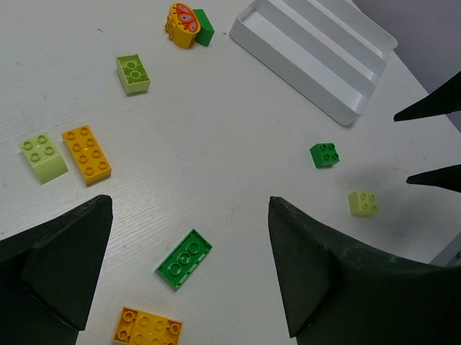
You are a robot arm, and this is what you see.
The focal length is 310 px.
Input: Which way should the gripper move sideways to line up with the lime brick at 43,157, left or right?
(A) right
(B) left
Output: B
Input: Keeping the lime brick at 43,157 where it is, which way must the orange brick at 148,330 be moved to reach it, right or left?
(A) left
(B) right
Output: A
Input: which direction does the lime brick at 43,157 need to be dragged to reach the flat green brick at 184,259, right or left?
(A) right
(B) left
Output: A
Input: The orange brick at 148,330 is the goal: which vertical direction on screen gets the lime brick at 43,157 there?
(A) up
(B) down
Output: B
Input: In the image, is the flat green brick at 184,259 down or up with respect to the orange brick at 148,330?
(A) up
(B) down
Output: A
